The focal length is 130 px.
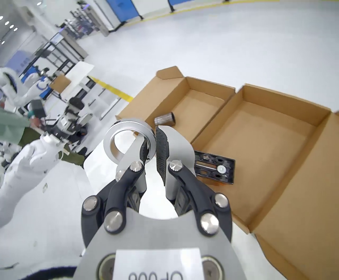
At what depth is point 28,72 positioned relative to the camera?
132.45 inches

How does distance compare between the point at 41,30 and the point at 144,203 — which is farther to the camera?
the point at 41,30

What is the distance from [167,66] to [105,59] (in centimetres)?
252.0

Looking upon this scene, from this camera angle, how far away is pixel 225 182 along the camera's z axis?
289mm

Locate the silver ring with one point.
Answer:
(132, 124)

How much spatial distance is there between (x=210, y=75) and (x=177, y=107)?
1.019 metres

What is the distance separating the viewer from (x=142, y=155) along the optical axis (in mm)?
109

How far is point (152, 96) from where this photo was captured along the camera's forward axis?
2.028 feet

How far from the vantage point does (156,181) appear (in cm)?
42.6

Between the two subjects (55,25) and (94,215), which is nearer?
(94,215)

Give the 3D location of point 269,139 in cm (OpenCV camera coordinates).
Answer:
(27.9, 1.1, 32.3)

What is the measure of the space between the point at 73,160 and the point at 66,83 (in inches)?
42.93

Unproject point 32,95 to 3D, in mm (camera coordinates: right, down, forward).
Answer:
(-1552, -465, 1383)

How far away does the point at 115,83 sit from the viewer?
235.1 centimetres

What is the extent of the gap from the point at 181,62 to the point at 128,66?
4.093 feet

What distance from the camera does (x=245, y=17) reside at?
1.461 metres

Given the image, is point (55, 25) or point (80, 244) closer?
point (80, 244)

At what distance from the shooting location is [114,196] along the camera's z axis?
0.067 metres
